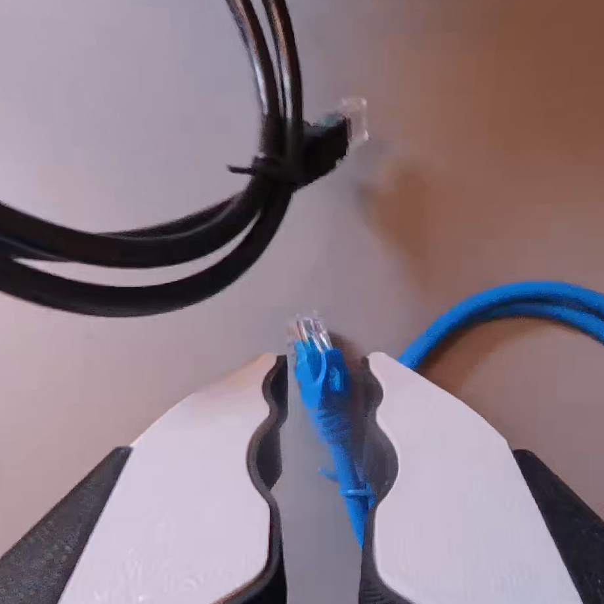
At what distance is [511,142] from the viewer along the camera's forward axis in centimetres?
19.5

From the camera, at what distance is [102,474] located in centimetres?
8.6

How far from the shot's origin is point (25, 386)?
0.544ft

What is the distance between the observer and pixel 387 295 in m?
0.181

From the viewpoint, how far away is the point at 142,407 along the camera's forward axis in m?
0.167

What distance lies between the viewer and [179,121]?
0.615 feet

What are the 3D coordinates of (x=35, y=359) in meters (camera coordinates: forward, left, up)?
(0.168, 0.083, -0.020)

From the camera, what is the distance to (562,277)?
0.614ft

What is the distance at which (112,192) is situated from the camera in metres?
0.181

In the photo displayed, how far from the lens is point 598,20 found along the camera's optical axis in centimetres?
20.7
